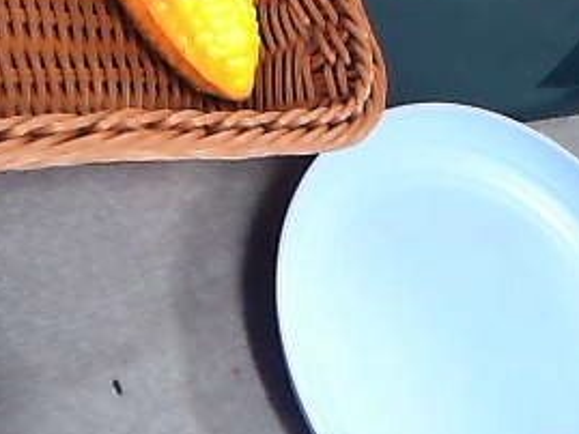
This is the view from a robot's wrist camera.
(1) Does this frame include the plate?
Solution: Yes
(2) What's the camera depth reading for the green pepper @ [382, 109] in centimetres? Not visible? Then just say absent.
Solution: absent
(3) In this image, is the spot at pixel [76, 353] over 20 centimetres away from the camera?
Solution: Yes
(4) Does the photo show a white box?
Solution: No
